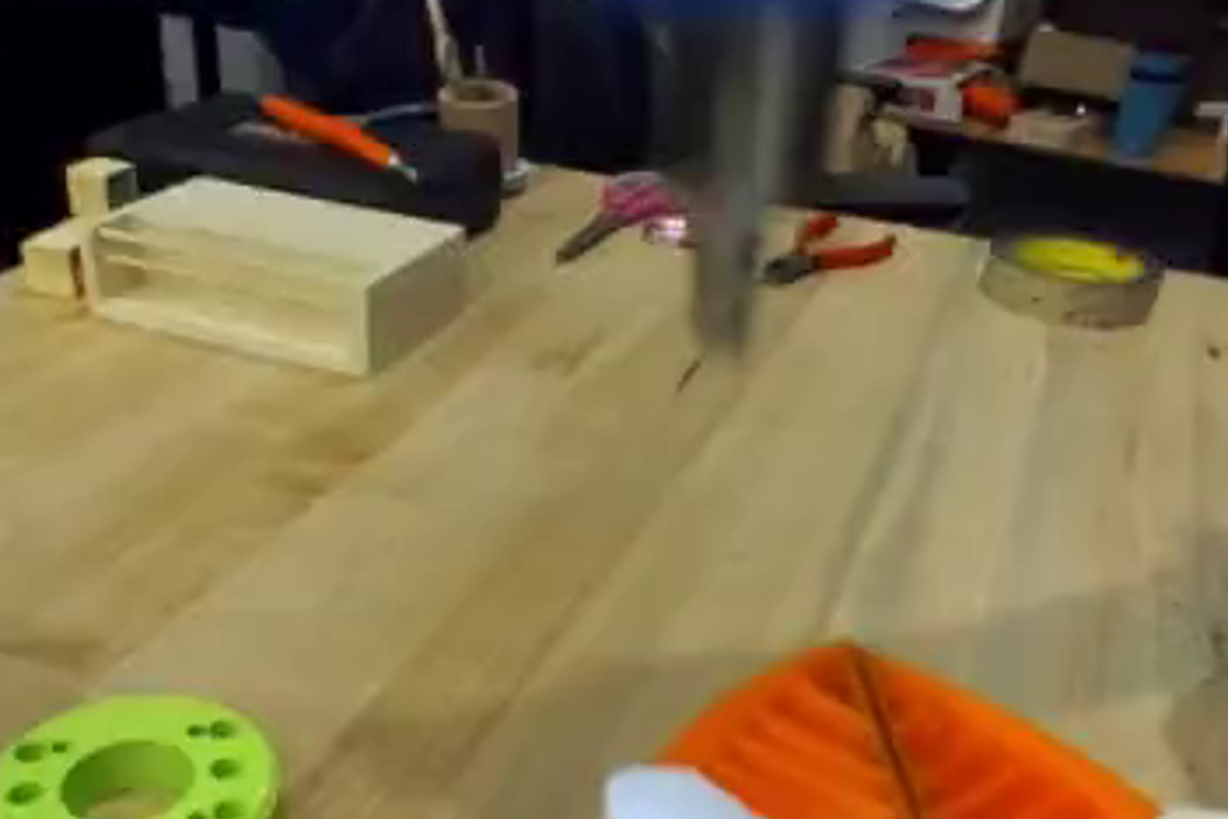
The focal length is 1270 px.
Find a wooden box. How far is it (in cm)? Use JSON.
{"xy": [288, 278], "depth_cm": 67.7}
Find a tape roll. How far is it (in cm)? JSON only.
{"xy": [1072, 281], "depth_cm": 78.5}
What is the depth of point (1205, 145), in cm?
216.1
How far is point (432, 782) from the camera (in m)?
0.414
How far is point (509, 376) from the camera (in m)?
0.685
